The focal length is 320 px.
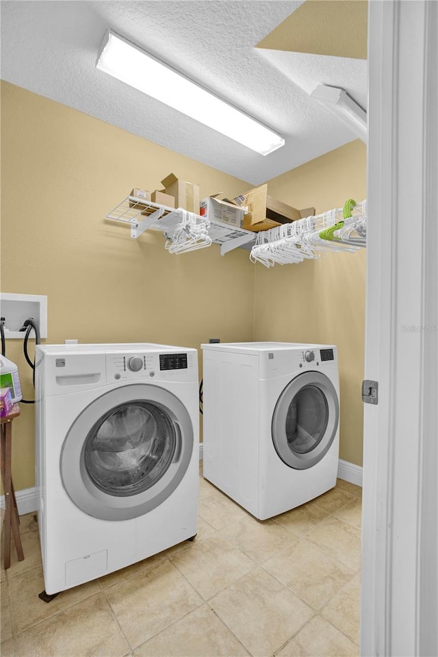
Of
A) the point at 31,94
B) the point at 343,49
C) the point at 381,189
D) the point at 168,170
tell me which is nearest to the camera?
the point at 381,189

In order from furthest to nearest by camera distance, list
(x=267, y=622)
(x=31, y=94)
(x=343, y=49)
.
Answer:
(x=31, y=94), (x=343, y=49), (x=267, y=622)

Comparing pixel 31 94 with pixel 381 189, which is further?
pixel 31 94

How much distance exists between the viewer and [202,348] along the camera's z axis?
223 cm

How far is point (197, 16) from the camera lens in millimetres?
1406

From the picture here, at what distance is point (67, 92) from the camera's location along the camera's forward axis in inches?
73.6

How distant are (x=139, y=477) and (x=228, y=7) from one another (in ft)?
6.87

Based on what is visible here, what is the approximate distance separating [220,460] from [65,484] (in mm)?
1054

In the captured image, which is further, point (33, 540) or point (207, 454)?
point (207, 454)

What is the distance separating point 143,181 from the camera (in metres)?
2.30

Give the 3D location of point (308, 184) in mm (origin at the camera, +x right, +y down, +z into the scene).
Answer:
(717, -1157, 2562)

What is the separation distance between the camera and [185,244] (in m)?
2.22

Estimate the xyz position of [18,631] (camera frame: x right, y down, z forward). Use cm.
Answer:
(-71, 106, 112)

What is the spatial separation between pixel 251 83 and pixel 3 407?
2.07m

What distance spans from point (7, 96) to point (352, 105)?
6.20 feet

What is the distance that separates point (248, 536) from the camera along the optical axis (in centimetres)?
165

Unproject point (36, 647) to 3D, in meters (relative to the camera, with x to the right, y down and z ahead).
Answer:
(-0.61, 1.07, 1.07)

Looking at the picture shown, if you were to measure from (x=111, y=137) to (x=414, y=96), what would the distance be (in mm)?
2032

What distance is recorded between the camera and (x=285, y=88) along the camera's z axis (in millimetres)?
1814

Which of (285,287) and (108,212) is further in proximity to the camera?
(285,287)

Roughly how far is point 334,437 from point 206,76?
2226 mm

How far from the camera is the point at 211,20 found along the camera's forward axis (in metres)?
1.42

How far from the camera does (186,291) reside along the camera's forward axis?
252cm
